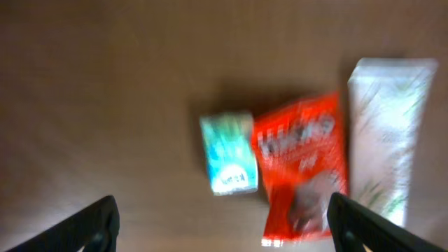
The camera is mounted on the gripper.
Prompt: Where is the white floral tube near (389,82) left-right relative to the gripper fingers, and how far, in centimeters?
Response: 16.2 cm to the right, more or less.

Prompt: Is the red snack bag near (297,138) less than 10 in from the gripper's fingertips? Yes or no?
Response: yes

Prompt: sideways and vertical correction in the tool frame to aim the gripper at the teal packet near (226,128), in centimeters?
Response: To center the teal packet near (226,128) on the tool axis, the gripper moves 0.2 cm to the right and 2.2 cm down.

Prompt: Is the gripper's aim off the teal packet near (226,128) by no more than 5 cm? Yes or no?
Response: yes

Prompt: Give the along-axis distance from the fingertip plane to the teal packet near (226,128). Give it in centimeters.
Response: Approximately 11.8 cm.

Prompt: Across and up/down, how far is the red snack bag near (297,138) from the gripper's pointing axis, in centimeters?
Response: Go 7.0 cm to the right and 3.4 cm down.

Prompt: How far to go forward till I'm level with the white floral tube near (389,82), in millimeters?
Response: Close to 148 mm.

